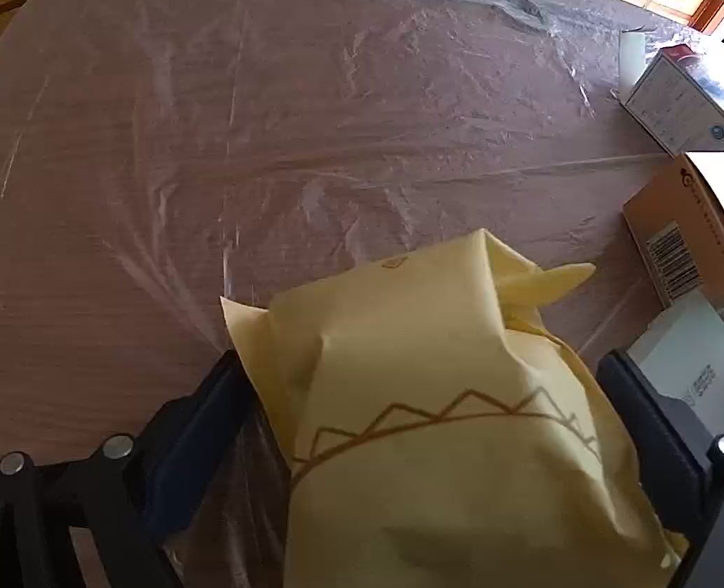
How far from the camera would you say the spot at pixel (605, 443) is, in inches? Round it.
About 3 inches from the camera.
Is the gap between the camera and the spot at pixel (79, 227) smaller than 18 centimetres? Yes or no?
Yes
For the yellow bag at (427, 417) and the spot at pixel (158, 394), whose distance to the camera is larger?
the spot at pixel (158, 394)
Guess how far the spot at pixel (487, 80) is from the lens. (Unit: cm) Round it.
Close to 18 centimetres.
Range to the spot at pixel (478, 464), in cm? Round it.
The spot at pixel (478, 464) sits about 7 centimetres away.
